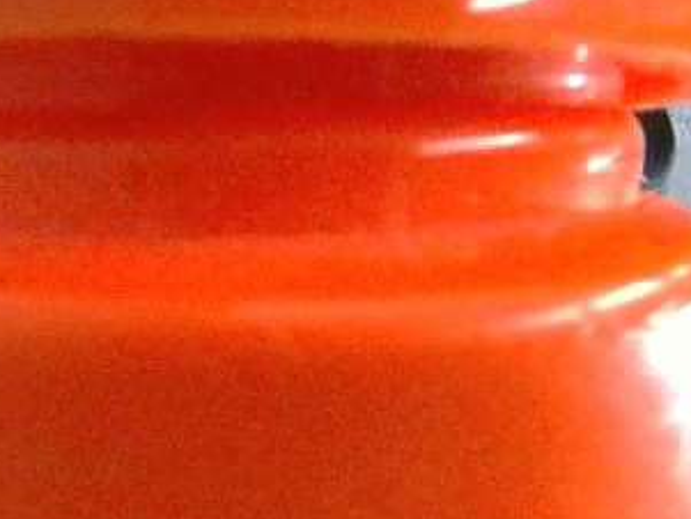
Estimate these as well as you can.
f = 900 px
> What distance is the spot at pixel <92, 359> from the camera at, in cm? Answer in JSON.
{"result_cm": 4.2}
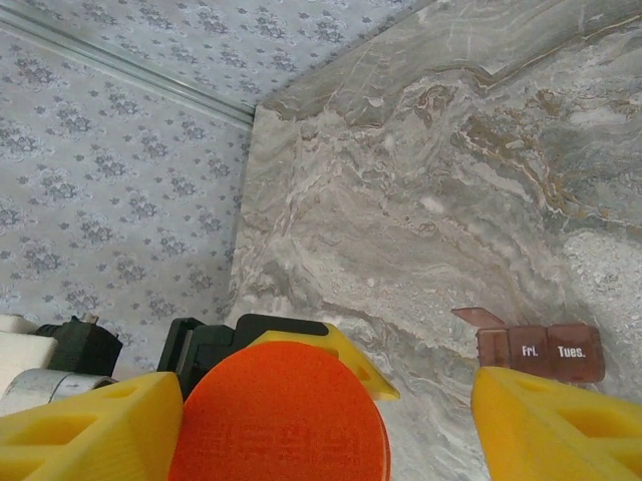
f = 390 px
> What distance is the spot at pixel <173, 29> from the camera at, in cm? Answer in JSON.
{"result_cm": 60.4}
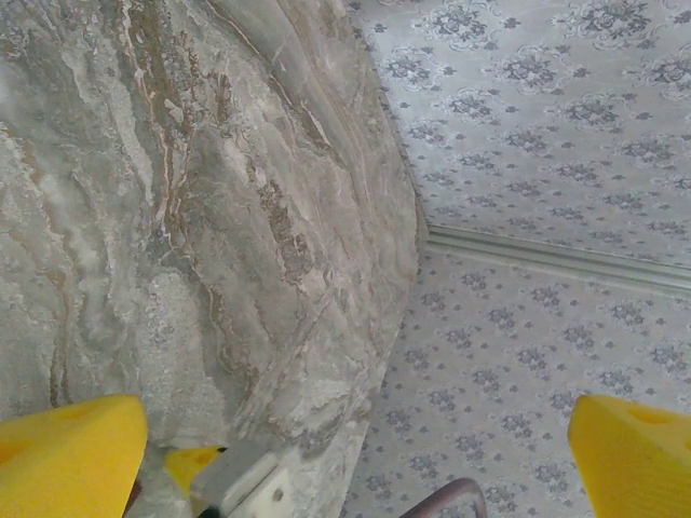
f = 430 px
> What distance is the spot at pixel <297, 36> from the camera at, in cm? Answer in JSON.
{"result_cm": 34.2}
